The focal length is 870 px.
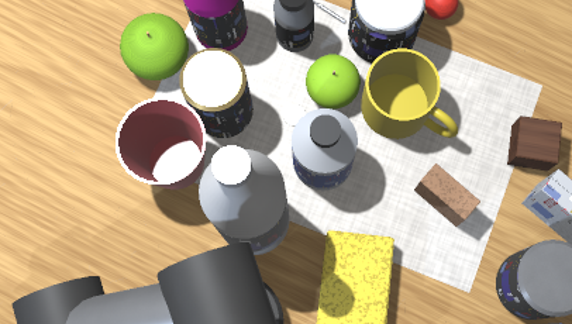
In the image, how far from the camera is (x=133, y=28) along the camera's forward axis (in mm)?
941

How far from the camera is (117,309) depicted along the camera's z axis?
0.701 m

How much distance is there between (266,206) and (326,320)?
202 millimetres

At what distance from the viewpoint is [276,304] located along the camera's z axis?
2.974ft

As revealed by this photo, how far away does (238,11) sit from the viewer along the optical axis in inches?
36.22

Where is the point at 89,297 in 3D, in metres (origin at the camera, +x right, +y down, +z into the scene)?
(-0.163, 0.113, 0.747)

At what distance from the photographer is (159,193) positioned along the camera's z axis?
968mm

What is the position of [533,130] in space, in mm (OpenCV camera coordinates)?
(267, -34, 925)

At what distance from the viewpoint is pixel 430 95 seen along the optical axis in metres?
0.952

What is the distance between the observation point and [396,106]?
38.48 inches

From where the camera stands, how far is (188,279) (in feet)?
2.126

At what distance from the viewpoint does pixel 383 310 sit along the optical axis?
0.901 metres

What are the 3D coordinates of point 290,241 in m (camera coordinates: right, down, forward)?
(0.006, 0.086, 0.954)
